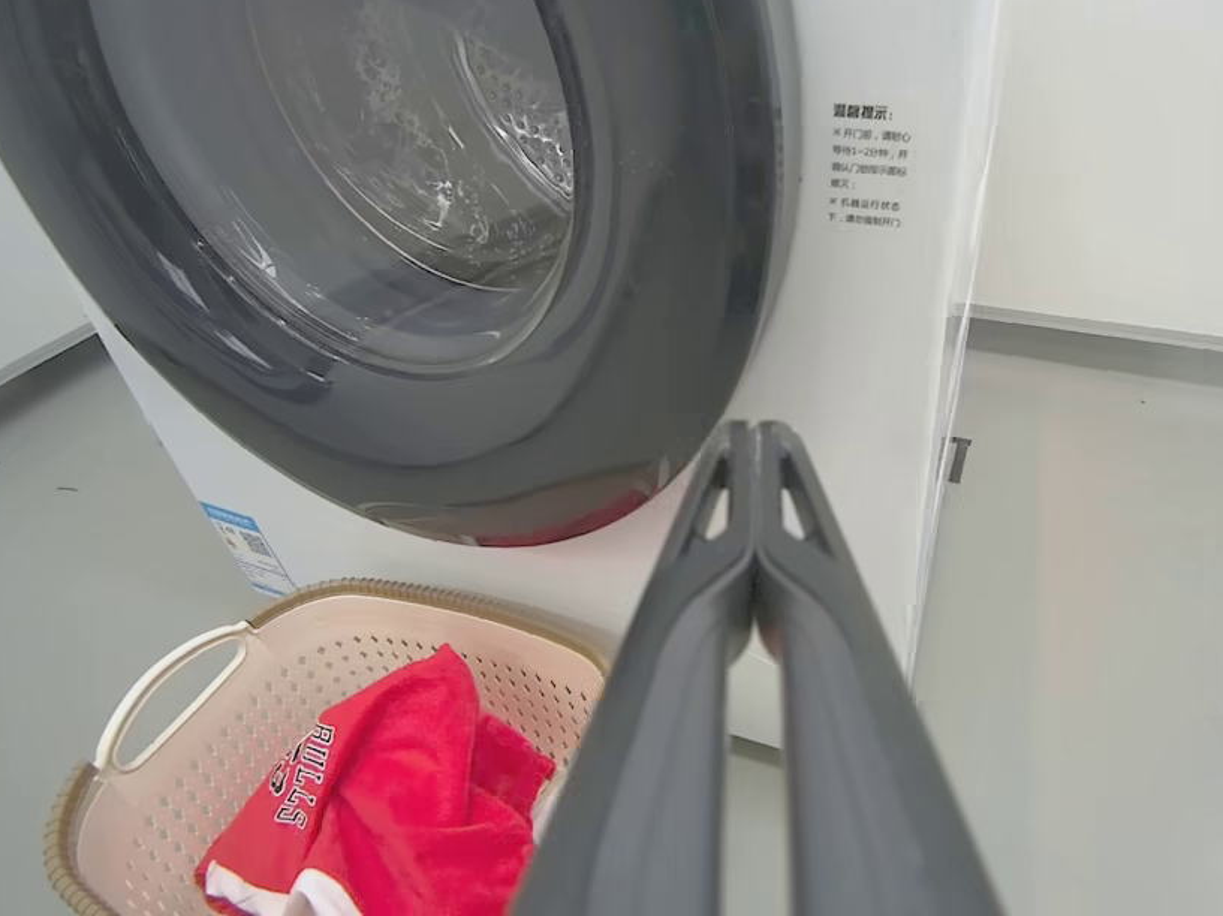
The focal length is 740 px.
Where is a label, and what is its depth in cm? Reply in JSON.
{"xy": [867, 150], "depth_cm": 25.9}
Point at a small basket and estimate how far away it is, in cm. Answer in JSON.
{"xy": [142, 813], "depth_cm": 40.8}
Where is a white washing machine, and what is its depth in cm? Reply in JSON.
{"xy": [601, 165], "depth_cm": 25.9}
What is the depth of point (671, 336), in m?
0.280
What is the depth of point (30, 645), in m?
0.654
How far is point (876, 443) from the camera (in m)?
0.328
